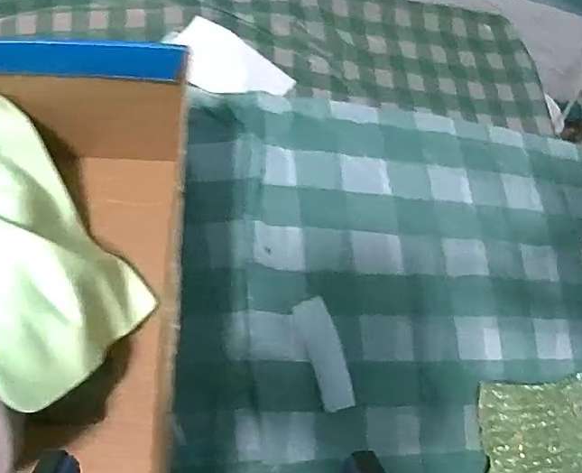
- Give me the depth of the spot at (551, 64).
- 118.2 cm
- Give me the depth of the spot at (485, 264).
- 38.3 cm
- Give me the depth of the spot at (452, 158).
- 41.3 cm
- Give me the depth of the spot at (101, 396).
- 28.3 cm
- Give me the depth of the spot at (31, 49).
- 24.5 cm
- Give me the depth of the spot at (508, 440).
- 32.6 cm
